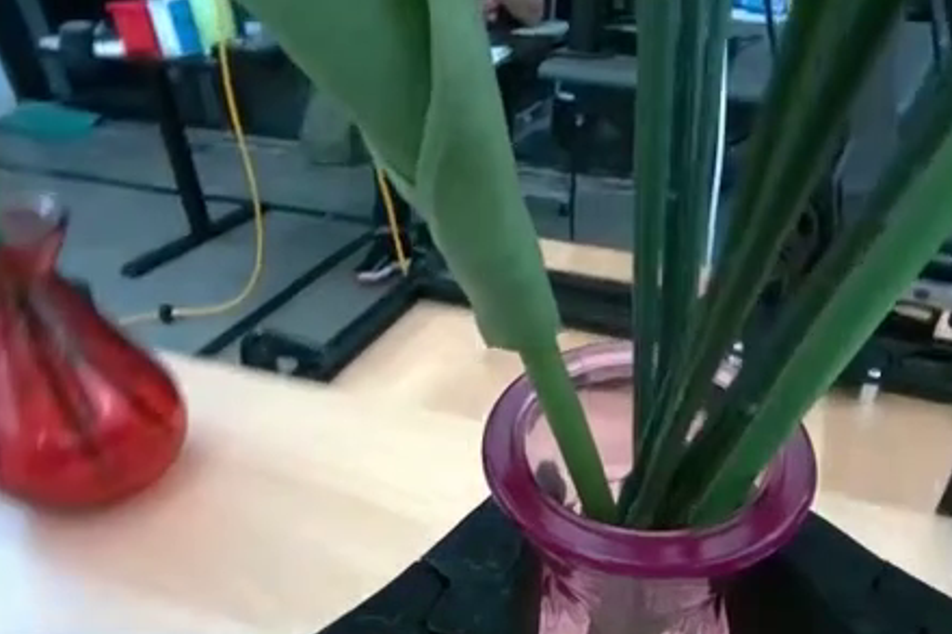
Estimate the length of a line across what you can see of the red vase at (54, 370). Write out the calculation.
Actual span: about 9.9 cm
Endpoints: (0, 235), (108, 505)
Span in pixels = sqrt((108 - 0)^2 + (505 - 235)^2) = 291 px
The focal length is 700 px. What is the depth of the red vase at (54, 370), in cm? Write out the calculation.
Depth = focal length * actual span / span in pixels = 700 * 9.9 / 291 = 23.8 cm
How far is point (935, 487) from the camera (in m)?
0.479
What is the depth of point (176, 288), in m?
2.510
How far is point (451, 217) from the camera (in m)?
0.068
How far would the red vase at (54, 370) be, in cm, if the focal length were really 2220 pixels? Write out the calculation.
Depth = focal length * actual span / span in pixels = 2220 * 9.9 / 291 = 75.5 cm
